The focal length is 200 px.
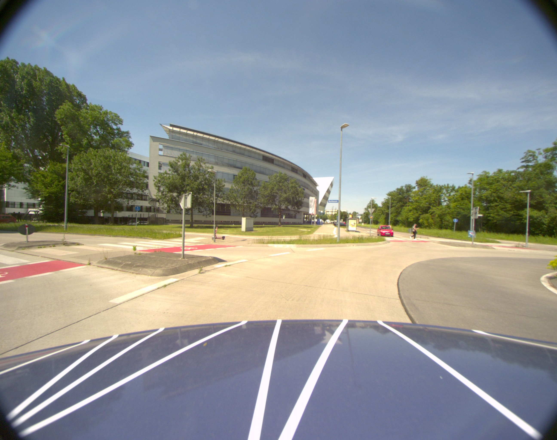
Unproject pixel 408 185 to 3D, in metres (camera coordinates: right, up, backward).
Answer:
(49.17, 14.02, -74.84)

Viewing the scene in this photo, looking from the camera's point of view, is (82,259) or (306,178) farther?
(306,178)

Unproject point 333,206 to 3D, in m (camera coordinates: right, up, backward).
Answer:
(3.96, 1.13, -14.42)

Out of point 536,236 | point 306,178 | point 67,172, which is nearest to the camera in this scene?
point 536,236

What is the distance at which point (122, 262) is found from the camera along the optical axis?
22.1 feet

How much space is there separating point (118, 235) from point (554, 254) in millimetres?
36311

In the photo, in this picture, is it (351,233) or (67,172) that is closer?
(351,233)

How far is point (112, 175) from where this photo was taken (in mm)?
33438

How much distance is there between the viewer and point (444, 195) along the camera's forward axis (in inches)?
2158

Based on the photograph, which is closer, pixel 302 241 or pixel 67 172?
pixel 302 241

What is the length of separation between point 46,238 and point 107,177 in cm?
2104

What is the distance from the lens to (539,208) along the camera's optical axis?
1038 inches

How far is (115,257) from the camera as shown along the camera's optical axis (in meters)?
8.20

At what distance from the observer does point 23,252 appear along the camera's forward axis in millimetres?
8989

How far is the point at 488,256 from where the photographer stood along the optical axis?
11.7 meters

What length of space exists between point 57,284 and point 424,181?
7696cm

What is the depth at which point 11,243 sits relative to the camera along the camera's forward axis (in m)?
11.9

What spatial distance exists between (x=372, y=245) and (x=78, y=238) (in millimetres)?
23453

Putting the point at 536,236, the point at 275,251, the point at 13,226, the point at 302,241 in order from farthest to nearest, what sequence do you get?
the point at 536,236, the point at 13,226, the point at 302,241, the point at 275,251

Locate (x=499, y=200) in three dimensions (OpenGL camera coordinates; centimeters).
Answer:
(3606, 351, -3204)

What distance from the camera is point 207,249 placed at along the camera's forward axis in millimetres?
11532

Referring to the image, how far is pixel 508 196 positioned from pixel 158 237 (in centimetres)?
4438

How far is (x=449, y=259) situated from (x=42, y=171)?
55.6 metres
